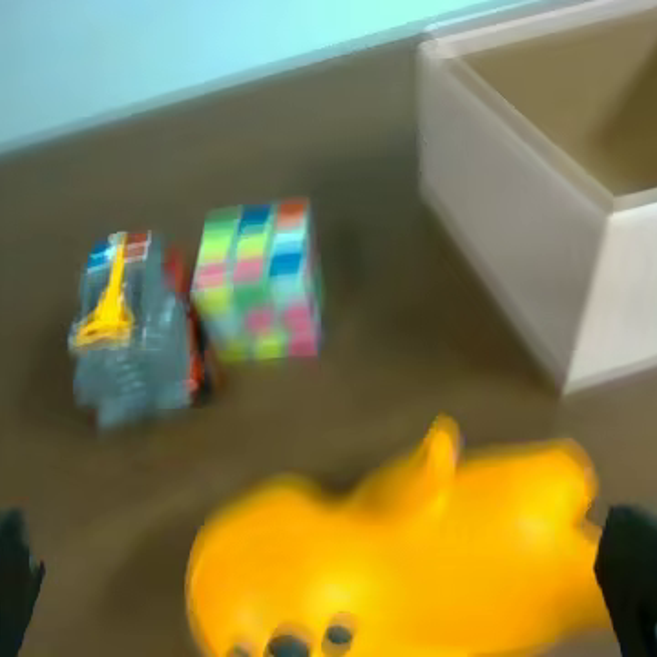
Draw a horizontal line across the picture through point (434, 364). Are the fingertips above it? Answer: no
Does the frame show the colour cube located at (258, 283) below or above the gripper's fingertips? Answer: above
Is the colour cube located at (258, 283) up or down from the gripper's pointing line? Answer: down
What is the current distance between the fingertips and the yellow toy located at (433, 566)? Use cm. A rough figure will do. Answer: approximately 11cm
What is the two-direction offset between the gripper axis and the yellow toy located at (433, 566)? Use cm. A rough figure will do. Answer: right 4cm, down 8cm
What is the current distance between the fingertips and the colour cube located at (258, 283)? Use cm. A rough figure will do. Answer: approximately 20cm
